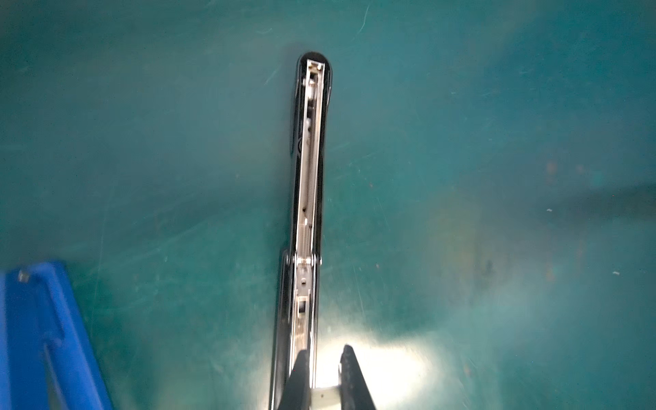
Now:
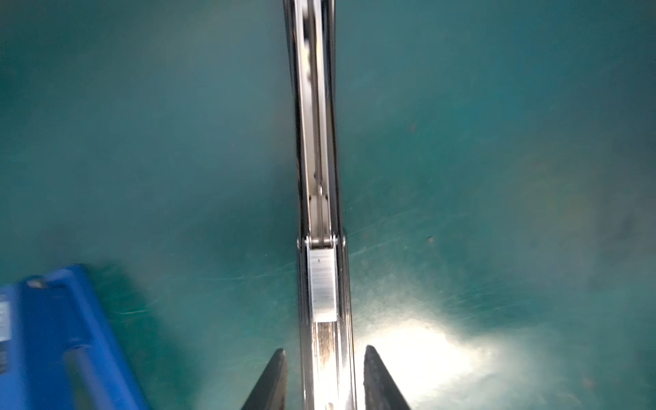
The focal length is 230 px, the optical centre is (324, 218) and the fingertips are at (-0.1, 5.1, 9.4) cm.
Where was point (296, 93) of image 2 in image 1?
[297, 150]
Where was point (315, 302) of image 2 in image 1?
[295, 305]
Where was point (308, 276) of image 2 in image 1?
[293, 287]
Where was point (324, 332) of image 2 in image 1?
[299, 334]
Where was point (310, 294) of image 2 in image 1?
[293, 298]
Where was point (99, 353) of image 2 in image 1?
[69, 350]
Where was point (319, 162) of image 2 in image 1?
[308, 200]
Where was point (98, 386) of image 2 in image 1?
[65, 385]
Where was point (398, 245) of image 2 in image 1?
[355, 267]
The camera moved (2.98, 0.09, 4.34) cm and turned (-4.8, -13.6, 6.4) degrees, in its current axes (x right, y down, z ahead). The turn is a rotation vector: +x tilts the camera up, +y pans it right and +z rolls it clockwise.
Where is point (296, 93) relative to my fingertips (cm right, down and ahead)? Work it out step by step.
Same point in image 1: (297, 150)
Lens distortion: small
With the camera's turn undone = (297, 150) rotated by (4.8, 13.6, -6.4) degrees = (343, 129)
Parallax in x = 343 - 296 = 47 px
Pixels from centre = 343 - 324 = 19 px
Depth = (focal length · move right - pixels from centre · move ahead) / parallax = (230 · 2.98 - 19 · 4.34) / 47 = (685.4 - 82.46) / 47 = 602.94 / 47 = 12.8 cm
Right of the camera ≈ -1.5 cm
Down from the camera ≈ -6.5 cm
Offset = (right, down, depth) - fingertips = (-1.5, -6.5, 12.8) - (-0.1, 5.1, 9.4) = (-1.4, -11.6, 3.4) cm
If I closed now, would that point be between the fingertips? no
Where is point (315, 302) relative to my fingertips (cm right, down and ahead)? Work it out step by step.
Same point in image 1: (295, 305)
Lens distortion: small
With the camera's turn undone = (295, 305) rotated by (4.8, 13.6, -6.4) degrees = (358, 283)
Parallax in x = 358 - 315 = 43 px
Pixels from centre = 358 - 324 = 34 px
Depth = (focal length · move right - pixels from centre · move ahead) / parallax = (230 · 2.98 - 34 · 4.34) / 43 = (685.4 - 147.56) / 43 = 537.84 / 43 = 12.5 cm
Right of the camera ≈ -0.5 cm
Down from the camera ≈ 4.2 cm
Offset = (right, down, depth) - fingertips = (-0.5, 4.2, 12.5) - (-0.1, 5.1, 9.4) = (-0.4, -0.9, 3.1) cm
If I closed now, would that point be between the fingertips? no
